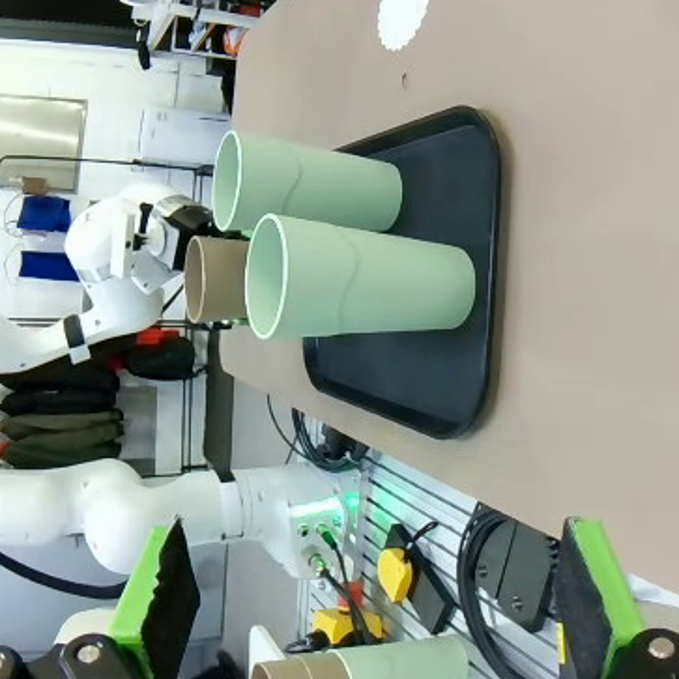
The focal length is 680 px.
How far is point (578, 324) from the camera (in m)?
0.417
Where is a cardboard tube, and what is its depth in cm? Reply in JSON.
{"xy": [216, 262], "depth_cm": 62.0}
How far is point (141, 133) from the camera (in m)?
4.015
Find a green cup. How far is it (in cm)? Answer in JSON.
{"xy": [320, 277], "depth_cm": 44.1}
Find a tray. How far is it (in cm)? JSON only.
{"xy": [423, 380], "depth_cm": 57.5}
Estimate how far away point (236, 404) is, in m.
4.113
